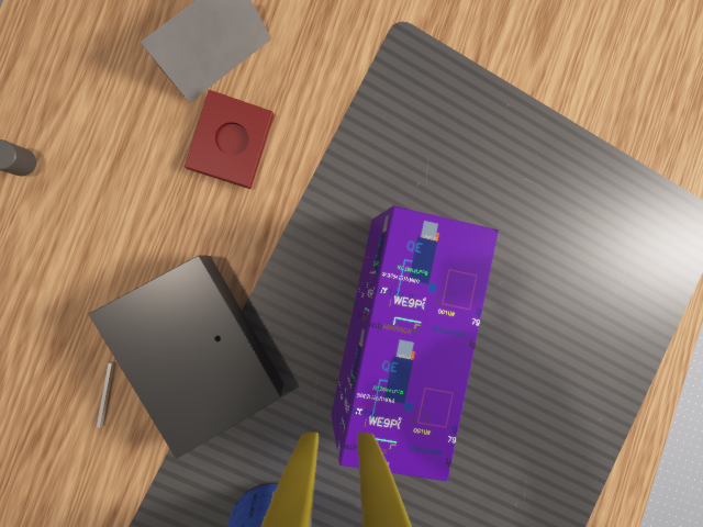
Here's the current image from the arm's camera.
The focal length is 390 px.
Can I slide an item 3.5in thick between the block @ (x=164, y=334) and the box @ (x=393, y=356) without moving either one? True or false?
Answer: false
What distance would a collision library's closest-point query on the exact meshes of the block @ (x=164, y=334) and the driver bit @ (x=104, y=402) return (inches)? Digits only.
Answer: 0.7
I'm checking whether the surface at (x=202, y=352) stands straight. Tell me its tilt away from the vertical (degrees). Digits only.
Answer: 90
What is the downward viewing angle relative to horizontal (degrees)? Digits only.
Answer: 83
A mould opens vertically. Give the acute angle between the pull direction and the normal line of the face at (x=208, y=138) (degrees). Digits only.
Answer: 0
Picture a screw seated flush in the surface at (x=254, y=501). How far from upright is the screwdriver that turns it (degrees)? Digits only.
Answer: 90
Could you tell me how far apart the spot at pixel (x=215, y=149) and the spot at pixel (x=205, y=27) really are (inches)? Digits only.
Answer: 3.4
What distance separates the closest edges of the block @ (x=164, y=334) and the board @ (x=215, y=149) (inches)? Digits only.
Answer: 2.4
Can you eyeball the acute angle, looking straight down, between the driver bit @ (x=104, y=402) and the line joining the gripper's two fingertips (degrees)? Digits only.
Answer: 81
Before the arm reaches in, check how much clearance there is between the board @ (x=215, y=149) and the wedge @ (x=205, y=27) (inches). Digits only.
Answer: 0.2
